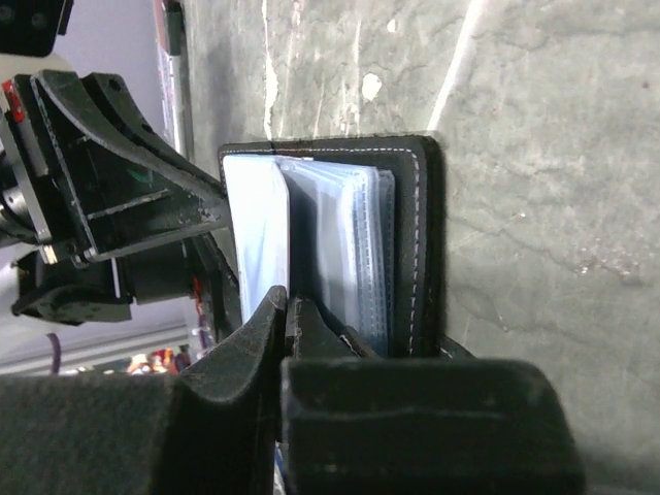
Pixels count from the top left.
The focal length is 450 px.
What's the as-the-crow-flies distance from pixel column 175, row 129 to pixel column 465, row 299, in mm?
343
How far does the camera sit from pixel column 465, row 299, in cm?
9
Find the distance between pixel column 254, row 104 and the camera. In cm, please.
19
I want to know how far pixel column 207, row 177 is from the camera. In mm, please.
233
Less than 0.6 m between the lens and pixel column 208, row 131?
yep
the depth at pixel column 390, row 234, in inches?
4
